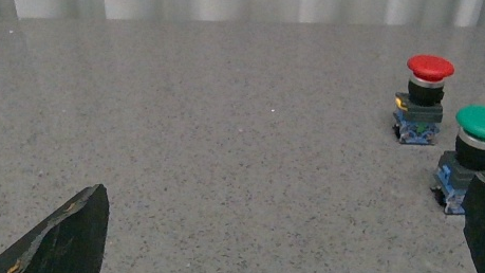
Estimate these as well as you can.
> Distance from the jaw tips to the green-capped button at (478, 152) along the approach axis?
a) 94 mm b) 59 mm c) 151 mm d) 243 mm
c
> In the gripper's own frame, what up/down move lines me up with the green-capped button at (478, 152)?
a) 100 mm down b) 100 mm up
a
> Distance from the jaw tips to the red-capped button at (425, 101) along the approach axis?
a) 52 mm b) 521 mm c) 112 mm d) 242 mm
d
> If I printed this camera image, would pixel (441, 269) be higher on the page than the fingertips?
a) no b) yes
a
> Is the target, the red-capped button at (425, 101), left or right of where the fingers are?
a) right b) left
a
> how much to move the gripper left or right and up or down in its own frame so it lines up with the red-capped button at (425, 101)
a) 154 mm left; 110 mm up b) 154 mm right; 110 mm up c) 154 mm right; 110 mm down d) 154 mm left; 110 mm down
c
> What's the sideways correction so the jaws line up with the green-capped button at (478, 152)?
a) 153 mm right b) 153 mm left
a
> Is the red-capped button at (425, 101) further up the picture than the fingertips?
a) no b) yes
b
